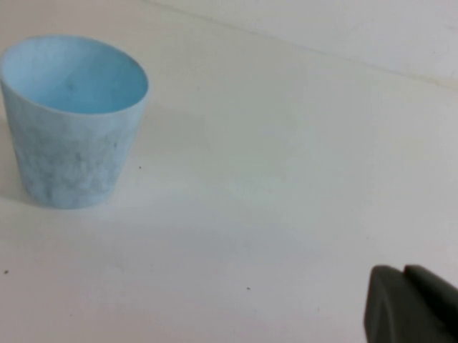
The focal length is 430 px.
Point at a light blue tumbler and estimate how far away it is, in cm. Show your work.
Location: (75, 92)
Opposite edges: (74, 36), (74, 207)
Size in the image = 207 - 36 = 171 px
Actual size ~ 10.3 cm
Distance from the camera = focal length * actual size / size in the image = 430 * 10.3 / 171 = 25.9 cm
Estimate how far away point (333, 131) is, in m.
0.434
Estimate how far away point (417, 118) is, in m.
0.510
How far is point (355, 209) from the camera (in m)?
0.356
